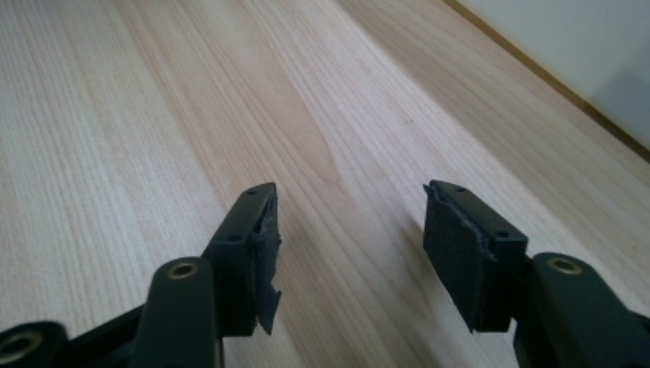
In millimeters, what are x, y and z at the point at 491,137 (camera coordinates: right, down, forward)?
(62, -17, 124)

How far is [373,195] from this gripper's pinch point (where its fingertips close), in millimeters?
9

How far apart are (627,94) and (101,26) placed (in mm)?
218

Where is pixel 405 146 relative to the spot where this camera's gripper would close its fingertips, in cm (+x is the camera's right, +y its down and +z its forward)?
(2.1, -2.0, 1.1)

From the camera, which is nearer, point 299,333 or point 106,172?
point 299,333

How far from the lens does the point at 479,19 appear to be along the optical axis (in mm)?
146

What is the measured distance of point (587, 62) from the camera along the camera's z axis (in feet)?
0.381

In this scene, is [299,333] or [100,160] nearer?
[299,333]

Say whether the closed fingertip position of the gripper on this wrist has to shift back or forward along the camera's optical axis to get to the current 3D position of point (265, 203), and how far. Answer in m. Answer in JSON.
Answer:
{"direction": "back", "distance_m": 0.031}

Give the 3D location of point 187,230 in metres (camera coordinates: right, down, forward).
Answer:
(-0.046, 0.016, 0.112)

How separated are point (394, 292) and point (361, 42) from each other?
0.349 ft

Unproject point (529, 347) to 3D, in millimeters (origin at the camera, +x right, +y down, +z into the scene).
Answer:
(39, 31, 62)

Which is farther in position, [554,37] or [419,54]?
[419,54]

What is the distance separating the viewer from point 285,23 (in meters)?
0.154

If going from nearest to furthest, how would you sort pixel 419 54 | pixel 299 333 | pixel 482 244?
1. pixel 482 244
2. pixel 299 333
3. pixel 419 54

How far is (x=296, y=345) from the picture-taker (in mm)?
95

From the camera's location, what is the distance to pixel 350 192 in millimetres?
116

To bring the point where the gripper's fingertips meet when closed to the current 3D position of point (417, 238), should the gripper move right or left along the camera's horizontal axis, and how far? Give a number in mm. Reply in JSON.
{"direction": "right", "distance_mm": 21}

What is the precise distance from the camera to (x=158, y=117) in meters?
0.133

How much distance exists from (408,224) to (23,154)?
147 mm

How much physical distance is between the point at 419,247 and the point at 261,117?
0.250 ft

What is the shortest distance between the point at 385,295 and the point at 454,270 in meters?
0.030

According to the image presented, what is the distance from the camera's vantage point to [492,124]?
0.126m

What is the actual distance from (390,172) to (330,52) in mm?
63

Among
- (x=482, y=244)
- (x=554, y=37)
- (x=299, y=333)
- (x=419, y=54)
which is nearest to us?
(x=482, y=244)

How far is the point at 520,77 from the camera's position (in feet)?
0.445

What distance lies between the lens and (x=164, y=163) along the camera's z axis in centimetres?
12.3
